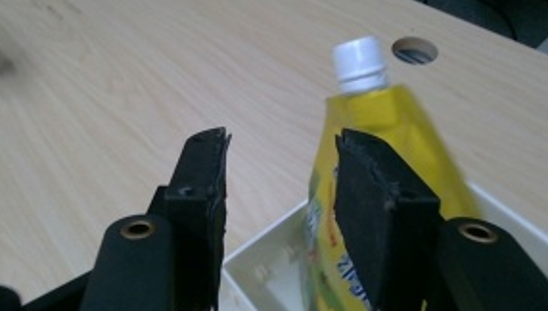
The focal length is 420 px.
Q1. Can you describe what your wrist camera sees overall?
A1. Two black gripper fingers reach into view over a light wood-patterned surface. A yellow pouch with a white top stands in a white container on the right, and there is a round hole in the surface beyond it.

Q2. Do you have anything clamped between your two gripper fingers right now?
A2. No, the fingers are apart and nothing is clamped between them.

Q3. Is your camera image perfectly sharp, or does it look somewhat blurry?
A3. It looks somewhat blurry, with soft edges and little fine detail.

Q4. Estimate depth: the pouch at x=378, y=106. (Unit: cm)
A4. 16.6 centimetres

